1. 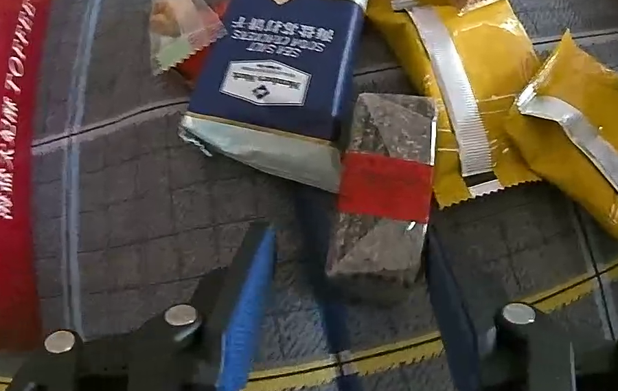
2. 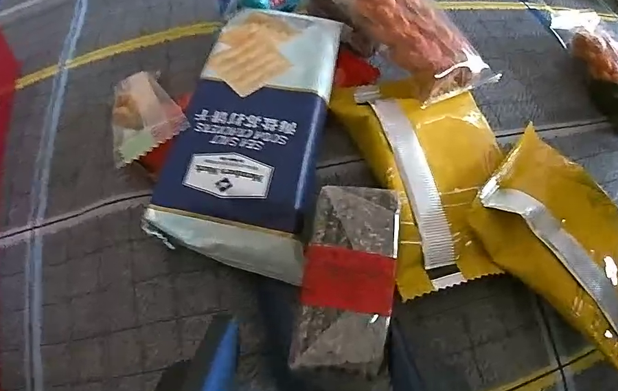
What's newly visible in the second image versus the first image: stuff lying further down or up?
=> Up
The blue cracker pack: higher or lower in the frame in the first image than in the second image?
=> Higher
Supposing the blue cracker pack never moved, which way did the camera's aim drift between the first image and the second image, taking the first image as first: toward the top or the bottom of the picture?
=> The top
